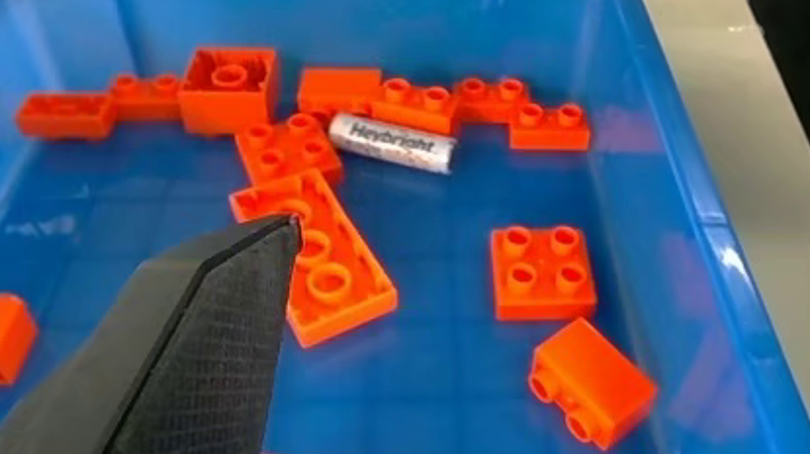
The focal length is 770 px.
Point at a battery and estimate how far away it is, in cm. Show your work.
Pixel: (360, 136)
Endpoints: (329, 128), (451, 157)
Apparent size = sqrt((451 - 329)^2 + (157 - 128)^2) = 125 px
Real size ≈ 4.6 cm
Distance from the camera = focal length * real size / apparent size = 770 * 4.6 / 125 = 28.3 cm
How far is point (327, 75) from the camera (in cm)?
29.6
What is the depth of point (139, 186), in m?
0.267
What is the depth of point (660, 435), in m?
0.205
